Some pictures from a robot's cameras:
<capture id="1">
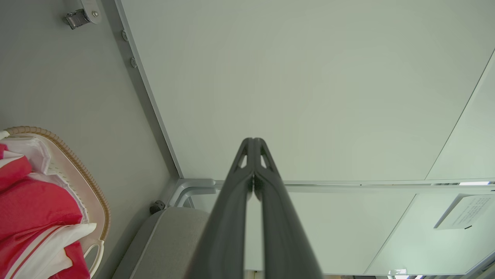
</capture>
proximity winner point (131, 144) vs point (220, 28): Point (220, 28)
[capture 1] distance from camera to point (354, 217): 100.4 cm
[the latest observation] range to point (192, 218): 68.3 cm
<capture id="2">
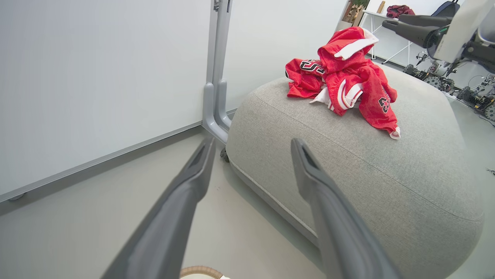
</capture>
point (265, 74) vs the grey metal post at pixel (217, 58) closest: The grey metal post at pixel (217, 58)
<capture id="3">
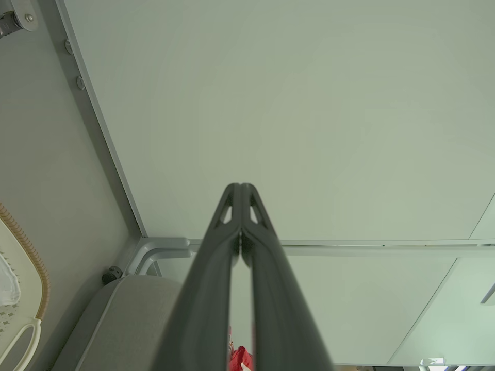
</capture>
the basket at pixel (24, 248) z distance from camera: 37.0 cm
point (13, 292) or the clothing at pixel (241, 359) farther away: The clothing at pixel (241, 359)
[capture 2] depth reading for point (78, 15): 34.4 cm
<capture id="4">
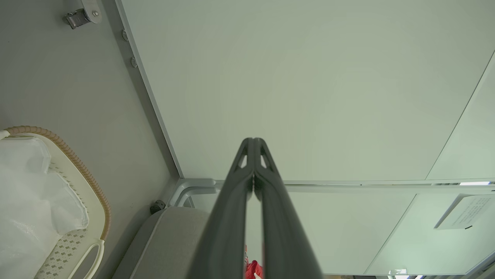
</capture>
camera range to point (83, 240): 38.7 cm
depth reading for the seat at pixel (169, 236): 62.1 cm
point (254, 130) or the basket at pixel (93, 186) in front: The basket at pixel (93, 186)
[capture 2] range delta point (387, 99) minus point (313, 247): -13.1 cm
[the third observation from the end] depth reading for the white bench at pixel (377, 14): 313.6 cm
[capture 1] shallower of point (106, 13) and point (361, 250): Point (106, 13)
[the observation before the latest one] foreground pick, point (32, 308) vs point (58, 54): Point (32, 308)
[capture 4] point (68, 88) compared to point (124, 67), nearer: Point (68, 88)
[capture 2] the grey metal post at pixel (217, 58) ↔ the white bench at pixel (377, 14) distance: 382.7 cm
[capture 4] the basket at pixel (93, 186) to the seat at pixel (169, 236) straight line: 34.0 cm
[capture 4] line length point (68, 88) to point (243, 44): 49.4 cm
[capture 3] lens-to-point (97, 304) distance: 64.9 cm
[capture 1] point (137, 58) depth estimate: 62.8 cm
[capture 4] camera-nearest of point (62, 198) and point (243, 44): Point (62, 198)
